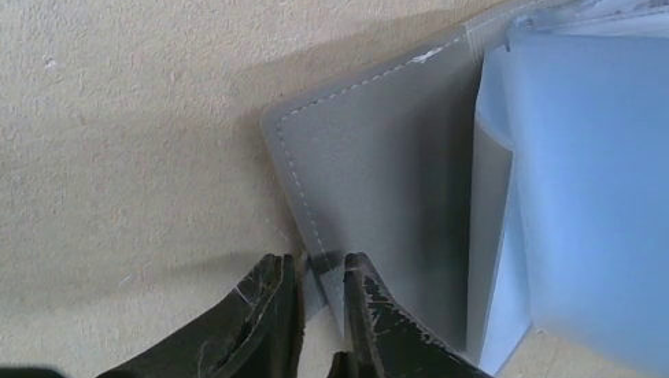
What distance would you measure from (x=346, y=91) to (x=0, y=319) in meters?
0.106

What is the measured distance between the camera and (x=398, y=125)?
0.161 m

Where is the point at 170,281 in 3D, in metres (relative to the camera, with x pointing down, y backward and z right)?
(0.025, -0.161, -0.044)

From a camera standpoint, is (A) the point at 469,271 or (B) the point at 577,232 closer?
(B) the point at 577,232

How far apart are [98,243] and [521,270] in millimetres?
116

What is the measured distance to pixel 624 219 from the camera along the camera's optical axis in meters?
0.141

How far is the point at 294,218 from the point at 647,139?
0.297 ft

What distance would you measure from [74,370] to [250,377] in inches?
4.13

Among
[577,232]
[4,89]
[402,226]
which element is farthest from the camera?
[402,226]

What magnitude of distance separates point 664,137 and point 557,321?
0.065 meters

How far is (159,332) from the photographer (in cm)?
16.6

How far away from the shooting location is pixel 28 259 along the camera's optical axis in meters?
0.148

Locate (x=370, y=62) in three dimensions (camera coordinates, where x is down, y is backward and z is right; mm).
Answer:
(-33, -153, 10)

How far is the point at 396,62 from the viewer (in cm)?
15.4

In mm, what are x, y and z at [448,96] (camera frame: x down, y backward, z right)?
(-26, -162, 32)

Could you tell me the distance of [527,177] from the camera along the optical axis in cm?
16.0

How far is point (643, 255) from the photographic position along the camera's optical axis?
140 mm

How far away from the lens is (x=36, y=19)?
0.422ft

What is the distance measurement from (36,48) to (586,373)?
0.699 ft

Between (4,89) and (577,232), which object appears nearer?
(4,89)

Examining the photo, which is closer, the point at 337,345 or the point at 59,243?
the point at 59,243

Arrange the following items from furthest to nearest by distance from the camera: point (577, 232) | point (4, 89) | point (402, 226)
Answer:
point (402, 226), point (577, 232), point (4, 89)

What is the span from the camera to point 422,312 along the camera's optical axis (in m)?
0.187
